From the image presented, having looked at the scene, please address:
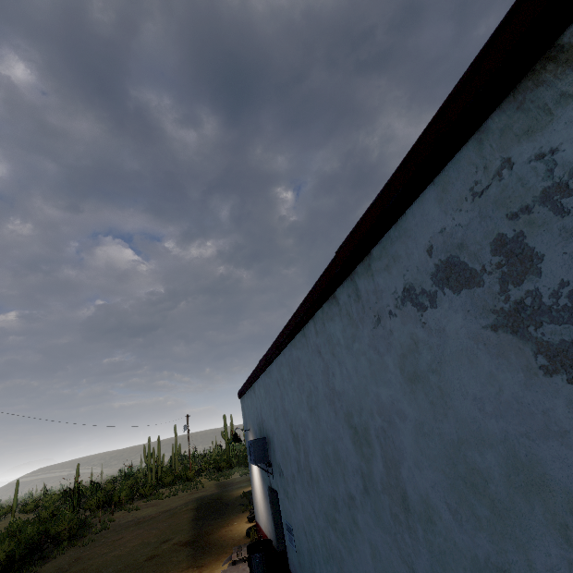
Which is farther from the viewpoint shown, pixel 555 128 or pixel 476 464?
pixel 476 464

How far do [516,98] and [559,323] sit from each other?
1.10m

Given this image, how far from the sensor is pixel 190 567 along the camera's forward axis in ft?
31.3

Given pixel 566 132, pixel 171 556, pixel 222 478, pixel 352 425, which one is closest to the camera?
pixel 566 132

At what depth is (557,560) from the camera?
1.43m

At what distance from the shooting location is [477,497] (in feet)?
5.97

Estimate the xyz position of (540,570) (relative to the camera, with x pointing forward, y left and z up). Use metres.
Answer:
(1.50, -1.28, -1.44)

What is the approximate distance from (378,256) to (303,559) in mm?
5840

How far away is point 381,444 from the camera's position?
275cm

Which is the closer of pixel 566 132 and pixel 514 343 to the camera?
pixel 566 132

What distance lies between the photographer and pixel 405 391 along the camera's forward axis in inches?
93.9

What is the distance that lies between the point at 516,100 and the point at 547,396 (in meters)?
1.45

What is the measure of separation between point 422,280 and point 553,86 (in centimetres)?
118

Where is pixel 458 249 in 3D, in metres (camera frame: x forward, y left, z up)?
(1.83, -1.06, 0.23)

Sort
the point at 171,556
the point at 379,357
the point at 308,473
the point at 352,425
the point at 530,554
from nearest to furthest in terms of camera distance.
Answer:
the point at 530,554, the point at 379,357, the point at 352,425, the point at 308,473, the point at 171,556

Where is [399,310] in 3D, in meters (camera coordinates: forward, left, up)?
(2.38, -0.91, -0.19)

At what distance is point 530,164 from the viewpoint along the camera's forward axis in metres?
1.42

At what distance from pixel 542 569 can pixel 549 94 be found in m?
2.29

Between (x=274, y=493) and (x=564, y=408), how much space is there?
825 cm

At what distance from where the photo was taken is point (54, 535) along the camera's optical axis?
17.8m

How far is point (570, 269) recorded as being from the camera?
1300 millimetres

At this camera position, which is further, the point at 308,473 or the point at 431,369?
the point at 308,473

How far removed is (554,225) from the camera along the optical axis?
134 cm
